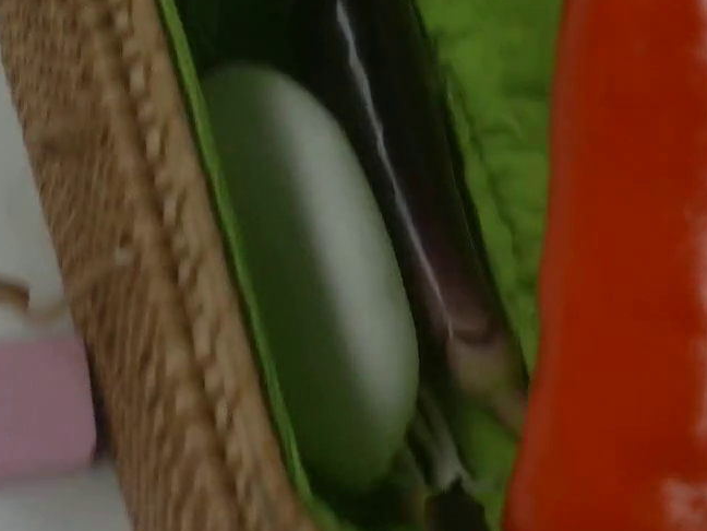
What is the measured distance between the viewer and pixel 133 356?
241 mm

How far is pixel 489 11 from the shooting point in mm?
338

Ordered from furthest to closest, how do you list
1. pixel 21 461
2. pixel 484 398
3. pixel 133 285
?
pixel 484 398
pixel 21 461
pixel 133 285

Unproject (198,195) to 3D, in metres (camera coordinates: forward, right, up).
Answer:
(0.224, -0.035, 0.016)

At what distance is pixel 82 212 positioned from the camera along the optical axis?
26.8cm

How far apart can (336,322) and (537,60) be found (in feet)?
0.364

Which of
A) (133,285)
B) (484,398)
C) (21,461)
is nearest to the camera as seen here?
(133,285)

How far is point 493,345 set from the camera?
0.325 metres

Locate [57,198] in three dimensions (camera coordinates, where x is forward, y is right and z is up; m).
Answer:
(0.303, -0.092, 0.021)

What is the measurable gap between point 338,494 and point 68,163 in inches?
5.13

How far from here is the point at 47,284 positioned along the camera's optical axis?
327mm

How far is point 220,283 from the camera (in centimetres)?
21.6

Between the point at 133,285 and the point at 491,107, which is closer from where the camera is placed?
the point at 133,285

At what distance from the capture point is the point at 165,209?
226mm

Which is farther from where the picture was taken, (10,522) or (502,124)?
(502,124)

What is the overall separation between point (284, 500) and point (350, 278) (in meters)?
0.103

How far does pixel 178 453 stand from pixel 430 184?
0.488 ft

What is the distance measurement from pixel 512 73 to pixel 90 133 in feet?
0.489

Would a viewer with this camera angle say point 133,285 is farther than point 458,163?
No

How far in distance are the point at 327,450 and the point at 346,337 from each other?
0.035 m

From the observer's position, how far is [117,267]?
23.9cm

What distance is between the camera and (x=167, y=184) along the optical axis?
0.747 feet

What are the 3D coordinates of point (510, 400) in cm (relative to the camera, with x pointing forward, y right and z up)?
(32.2, 5.0, -4.4)
